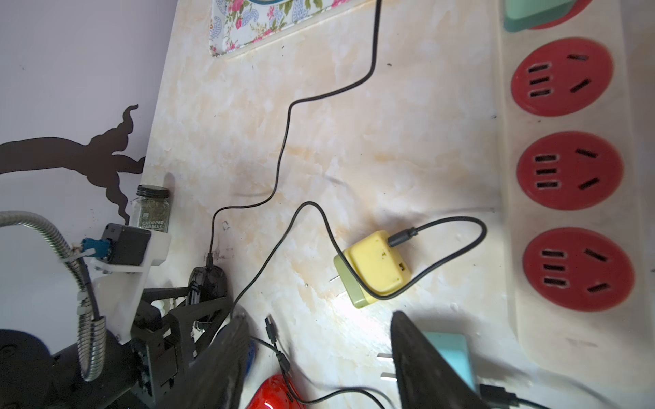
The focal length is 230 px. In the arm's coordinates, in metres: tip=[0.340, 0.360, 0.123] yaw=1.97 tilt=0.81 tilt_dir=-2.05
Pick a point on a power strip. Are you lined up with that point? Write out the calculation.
Power strip: pixel (507, 212)
Going straight down, the gripper lands at: (385, 286)
Error right in the picture ≈ 0.072 m
Error up in the picture ≈ 0.048 m
Picture right, in the arm's axes = (cos(yaw), sin(yaw)) = (cos(1.97), sin(1.97)) = (-0.389, 0.921)
Picture up, in the arm's axes = (-sin(yaw), cos(yaw)) = (-0.921, -0.389)
Move = error right × picture right + error up × picture up = 0.072 × (-0.389, 0.921) + 0.048 × (-0.921, -0.389) = (-0.072, 0.048) m
Target = tip + move = (0.340, 0.360) + (-0.072, 0.048) = (0.268, 0.408) m
Length of the move = √((-0.072)² + 0.048²) = 0.087 m
Lined up (within 0.02 m)? 0.087 ≥ 0.02, so no
